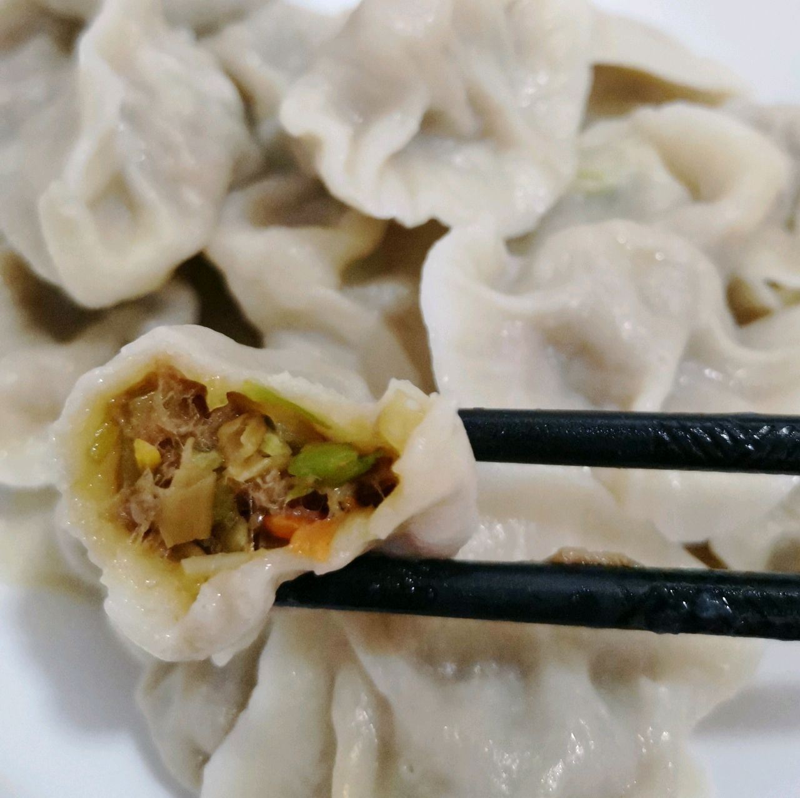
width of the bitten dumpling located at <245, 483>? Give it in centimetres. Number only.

4.1

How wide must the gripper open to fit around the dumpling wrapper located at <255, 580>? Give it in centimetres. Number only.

4.0

